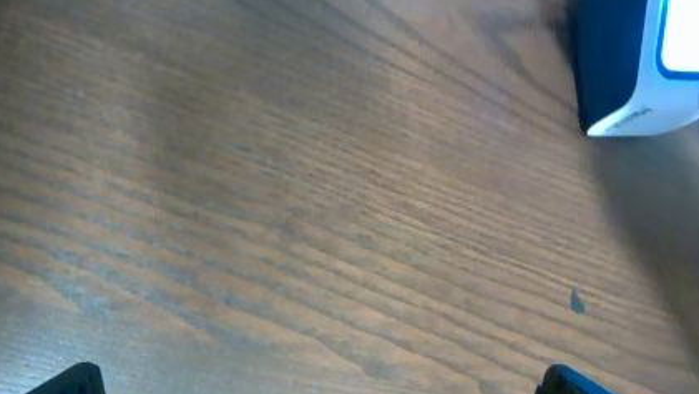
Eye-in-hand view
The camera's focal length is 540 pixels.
Q: Under 0.49 meters from the camera, the point at (303, 197)?
A. No
B. Yes
A: B
Q: Estimate depth: the point at (15, 358).
A. 0.17 meters
B. 0.25 meters
C. 0.37 meters
A: B
Q: What's the depth of the point at (508, 208) in this frame?
A. 0.20 meters
B. 0.37 meters
A: B
Q: Along the camera's depth axis, how much farther is the point at (681, 138) than the point at (505, 195)?
A. 0.05 meters
B. 0.07 meters
C. 0.03 meters
D. 0.02 meters
A: B
Q: Estimate the distance from the camera to the point at (5, 378).
A. 0.50 meters
B. 0.25 meters
A: B
